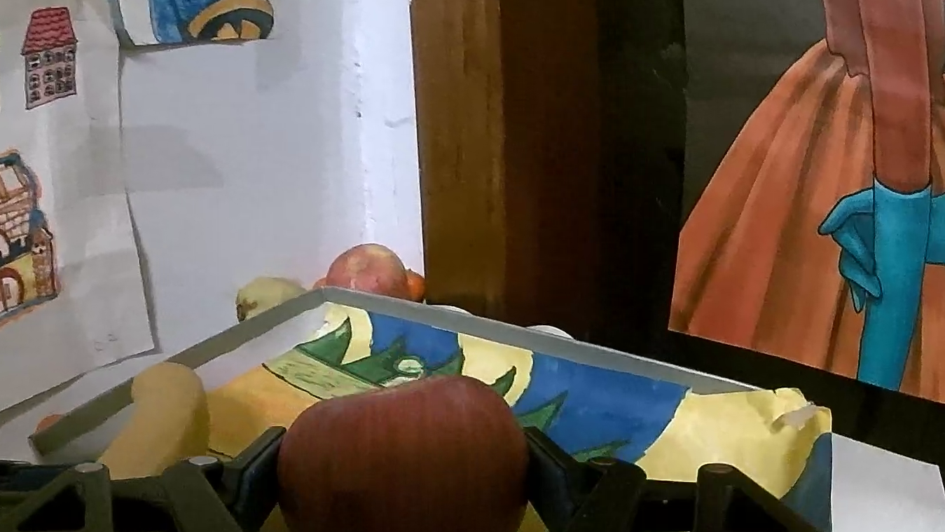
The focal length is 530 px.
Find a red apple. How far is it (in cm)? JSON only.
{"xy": [408, 477], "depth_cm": 10.1}
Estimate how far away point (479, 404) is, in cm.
11.4
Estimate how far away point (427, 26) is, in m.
0.372
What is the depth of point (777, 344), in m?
0.473
